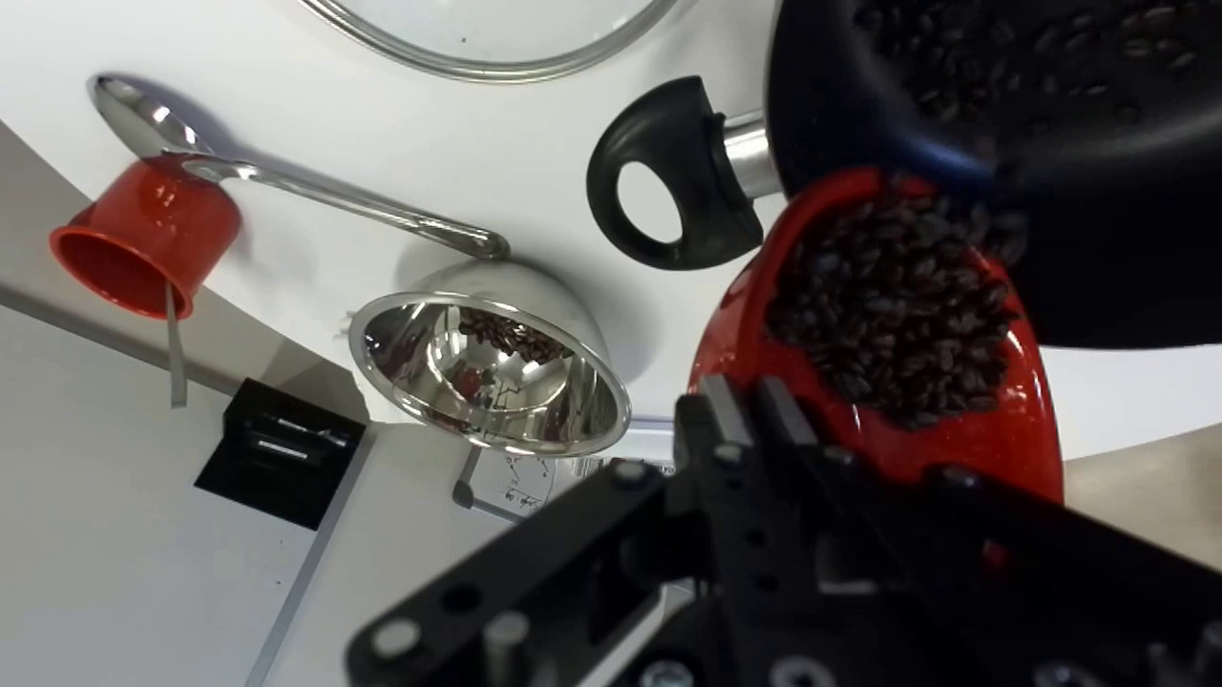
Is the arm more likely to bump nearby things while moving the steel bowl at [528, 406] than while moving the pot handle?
yes
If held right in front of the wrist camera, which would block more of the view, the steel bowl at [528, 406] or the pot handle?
the steel bowl
